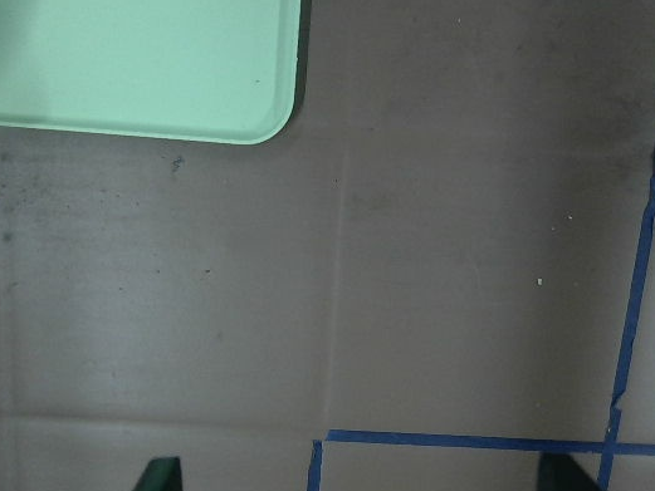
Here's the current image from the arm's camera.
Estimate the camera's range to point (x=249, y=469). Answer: 46.3 cm
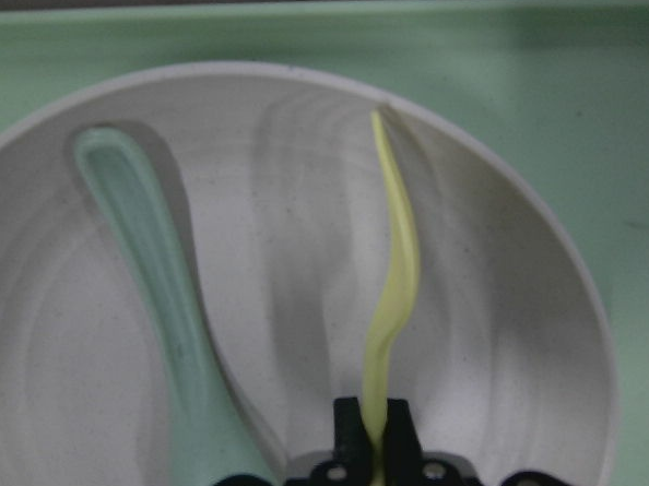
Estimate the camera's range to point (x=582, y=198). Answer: 15.2 cm
